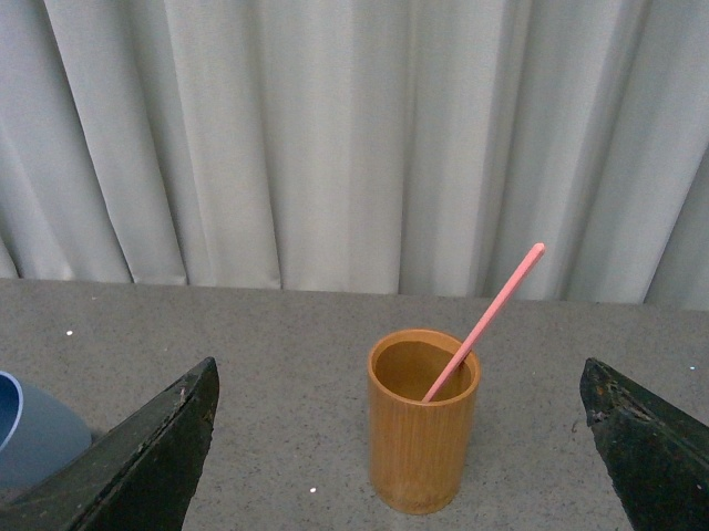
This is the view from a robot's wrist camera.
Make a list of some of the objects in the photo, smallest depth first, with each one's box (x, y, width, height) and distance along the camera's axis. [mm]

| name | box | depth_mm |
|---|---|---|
| pink straw | [422, 242, 123, 161] | 293 |
| orange cup | [368, 329, 113, 185] | 315 |
| gray curtain | [0, 0, 709, 309] | 566 |

